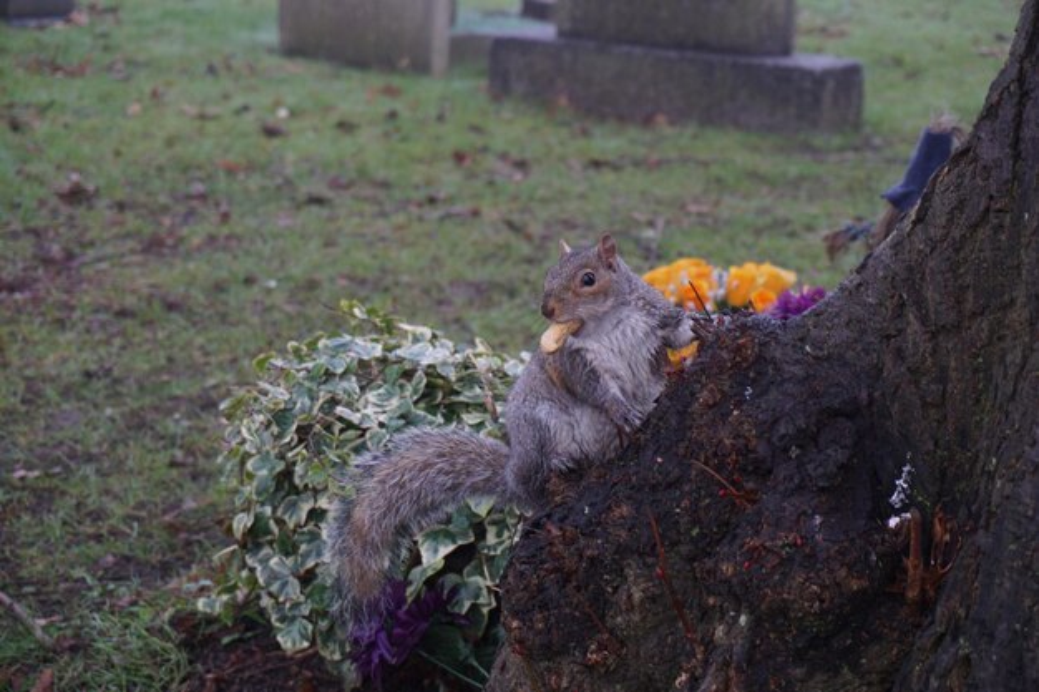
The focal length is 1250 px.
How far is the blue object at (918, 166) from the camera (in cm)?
326.6
